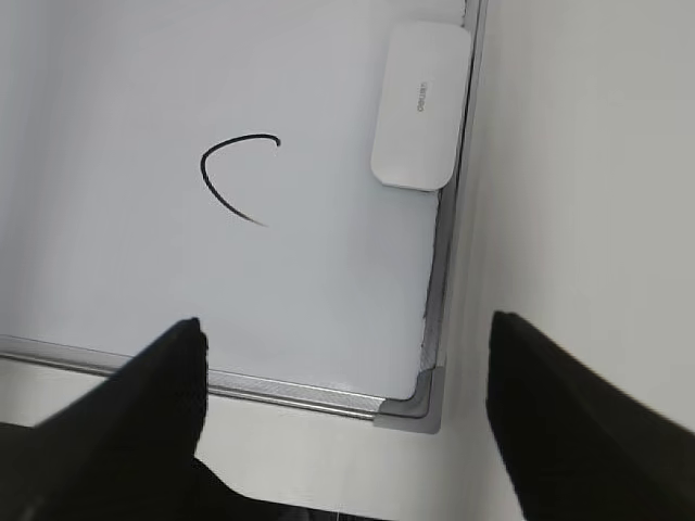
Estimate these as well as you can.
How far is the eraser seen at x=420, y=103 from where the picture was taken? A rough figure will do. -> About 429 millimeters.
How far away does point x=88, y=64 sit from the point where this was shot? A rough figure will do. -> About 461 millimeters.
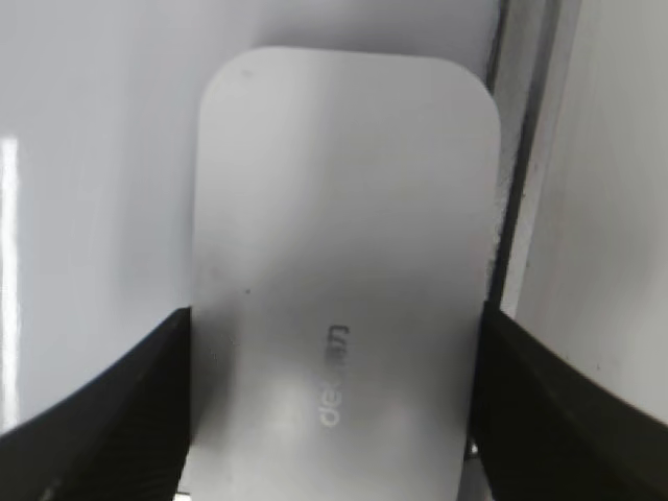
How far is the eraser seen at x=344, y=209 from where the picture was taken? A rough figure will do. -> About 103 millimeters.
How far away does point x=585, y=296 sit from the point where this was shot? A rough figure will do. -> About 154 millimeters.
